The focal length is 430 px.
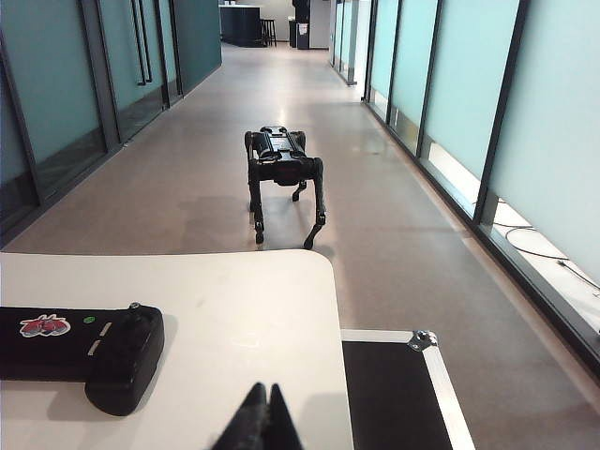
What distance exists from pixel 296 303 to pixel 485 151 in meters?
1.892

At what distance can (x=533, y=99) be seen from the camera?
5.540 ft

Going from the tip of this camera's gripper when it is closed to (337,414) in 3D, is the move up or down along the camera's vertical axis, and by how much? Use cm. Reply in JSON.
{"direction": "down", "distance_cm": 12.4}

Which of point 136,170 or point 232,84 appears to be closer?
point 136,170

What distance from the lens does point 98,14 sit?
9.442ft

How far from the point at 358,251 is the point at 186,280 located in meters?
1.491

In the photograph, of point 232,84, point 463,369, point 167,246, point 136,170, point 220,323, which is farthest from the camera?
point 232,84

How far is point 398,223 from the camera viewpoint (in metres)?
2.241

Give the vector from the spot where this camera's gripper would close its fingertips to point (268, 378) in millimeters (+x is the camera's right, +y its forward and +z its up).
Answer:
(-25, 298, -105)

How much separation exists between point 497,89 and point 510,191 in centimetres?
49.5

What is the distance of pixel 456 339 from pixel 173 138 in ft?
9.403

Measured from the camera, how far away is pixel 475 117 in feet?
7.204

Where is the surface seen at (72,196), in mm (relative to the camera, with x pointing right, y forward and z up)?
(-1327, 2444, 155)

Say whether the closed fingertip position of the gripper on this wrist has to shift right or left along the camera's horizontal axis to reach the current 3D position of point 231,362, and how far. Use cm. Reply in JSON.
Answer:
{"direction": "left", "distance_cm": 6.2}

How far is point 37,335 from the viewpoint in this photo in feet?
1.291

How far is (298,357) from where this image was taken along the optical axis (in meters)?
0.417

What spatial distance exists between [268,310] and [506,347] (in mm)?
1217

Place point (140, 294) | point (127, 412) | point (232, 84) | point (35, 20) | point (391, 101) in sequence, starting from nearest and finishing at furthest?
1. point (127, 412)
2. point (140, 294)
3. point (35, 20)
4. point (391, 101)
5. point (232, 84)

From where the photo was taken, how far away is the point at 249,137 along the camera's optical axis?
2187 millimetres

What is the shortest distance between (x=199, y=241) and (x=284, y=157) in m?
0.599

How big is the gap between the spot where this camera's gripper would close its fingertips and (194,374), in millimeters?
331

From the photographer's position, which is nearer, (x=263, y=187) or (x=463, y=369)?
(x=463, y=369)

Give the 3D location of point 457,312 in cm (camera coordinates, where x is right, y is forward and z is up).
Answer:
(56.0, 157.9, -32.9)

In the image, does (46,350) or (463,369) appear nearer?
(46,350)

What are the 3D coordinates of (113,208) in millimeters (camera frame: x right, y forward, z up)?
(-1036, 2316, 82)

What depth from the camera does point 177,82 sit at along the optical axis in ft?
15.615

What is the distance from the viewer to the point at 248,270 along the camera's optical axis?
1.809ft
